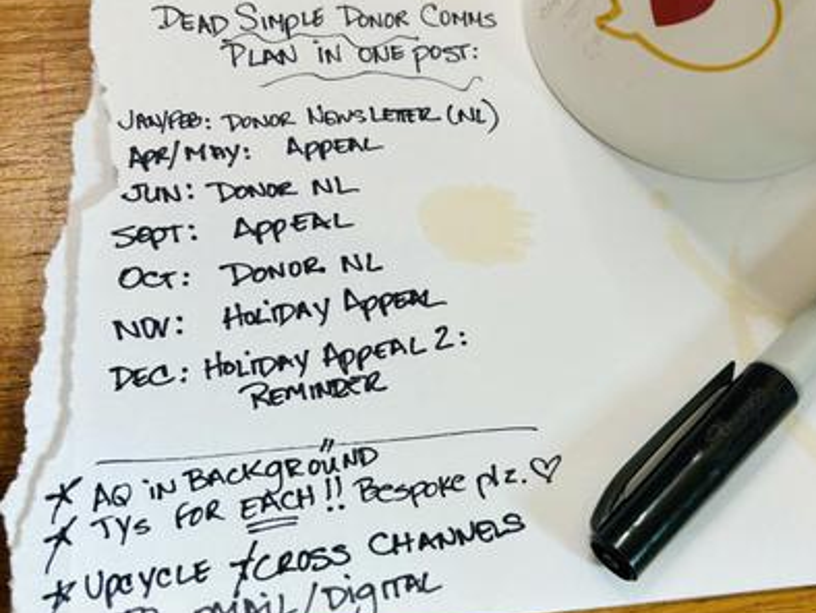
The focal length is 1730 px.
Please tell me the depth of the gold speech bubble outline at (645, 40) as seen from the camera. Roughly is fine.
Estimated at 36 cm.
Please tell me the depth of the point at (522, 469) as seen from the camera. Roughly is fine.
Estimated at 35 cm.
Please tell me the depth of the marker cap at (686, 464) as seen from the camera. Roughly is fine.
Estimated at 34 cm.
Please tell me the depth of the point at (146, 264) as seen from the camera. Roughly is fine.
Estimated at 35 cm.
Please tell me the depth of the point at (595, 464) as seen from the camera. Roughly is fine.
Estimated at 35 cm.
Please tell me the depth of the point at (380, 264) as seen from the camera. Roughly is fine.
Estimated at 37 cm.
